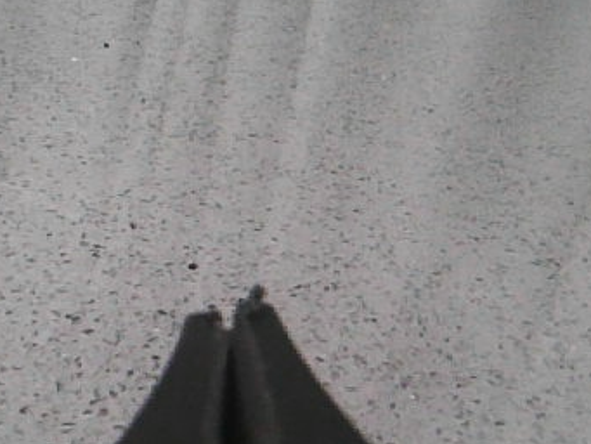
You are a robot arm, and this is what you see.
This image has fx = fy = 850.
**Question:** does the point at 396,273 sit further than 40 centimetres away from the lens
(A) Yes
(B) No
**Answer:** B

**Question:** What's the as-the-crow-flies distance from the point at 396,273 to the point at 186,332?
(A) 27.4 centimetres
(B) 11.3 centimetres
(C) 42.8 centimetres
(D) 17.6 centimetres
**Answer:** D

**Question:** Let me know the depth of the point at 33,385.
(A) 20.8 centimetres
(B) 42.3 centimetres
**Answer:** A

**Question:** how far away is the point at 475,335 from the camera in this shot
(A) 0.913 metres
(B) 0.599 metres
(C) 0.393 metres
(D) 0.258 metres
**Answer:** D

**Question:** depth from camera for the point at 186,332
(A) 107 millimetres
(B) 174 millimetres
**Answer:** A

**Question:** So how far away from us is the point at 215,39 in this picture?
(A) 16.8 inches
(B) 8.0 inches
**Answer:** A

